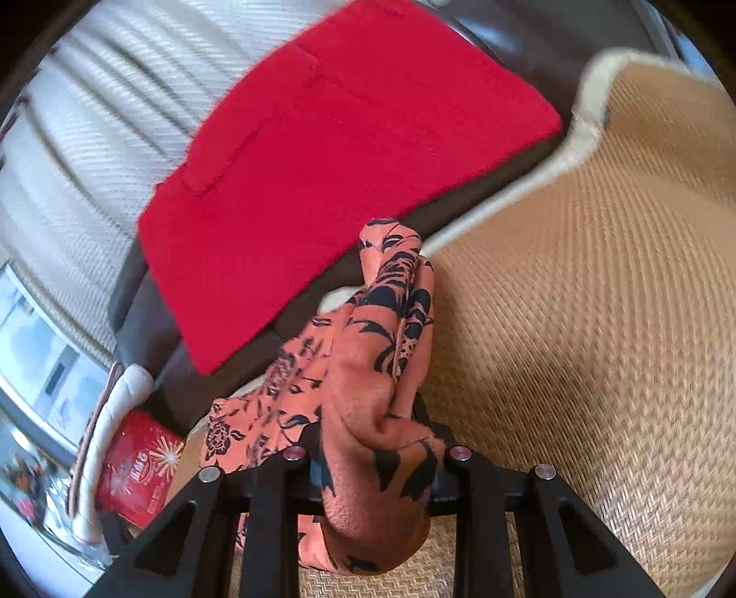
1. Distance of the surface at column 330, row 406 from the lens?
Roughly 7.7 centimetres.
2. How far away does the surface at column 502, row 475 sit from the point where this was shot?
Roughly 7.4 centimetres.
3. I need to know: is the surface at column 506, row 488 nearer the camera than the surface at column 182, row 316 is?
Yep.
4. Could you estimate how much farther the surface at column 212, row 276 is from the camera than the surface at column 390, row 519?
Roughly 45.8 centimetres.
